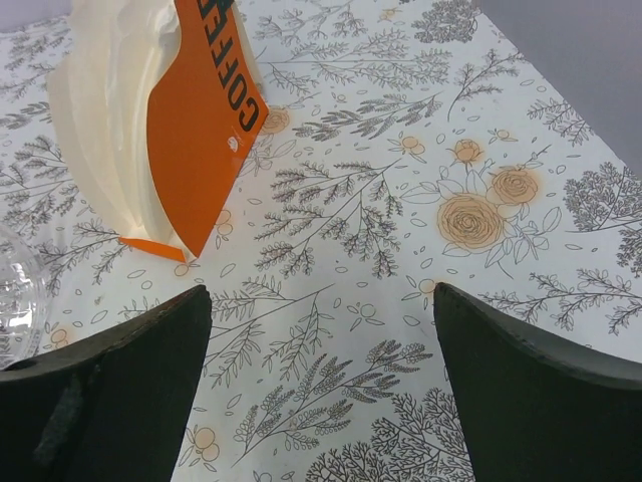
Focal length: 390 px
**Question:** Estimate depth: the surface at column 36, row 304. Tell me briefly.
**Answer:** Depth: 23.8 centimetres.

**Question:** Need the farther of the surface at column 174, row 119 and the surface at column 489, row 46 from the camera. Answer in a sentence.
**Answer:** The surface at column 489, row 46 is further away.

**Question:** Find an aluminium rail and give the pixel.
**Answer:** I'd need a view that shows the aluminium rail, and this one doesn't.

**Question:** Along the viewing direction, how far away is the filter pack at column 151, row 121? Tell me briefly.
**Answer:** About 19.2 centimetres from the camera.

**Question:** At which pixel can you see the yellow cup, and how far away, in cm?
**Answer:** I can't see the yellow cup here.

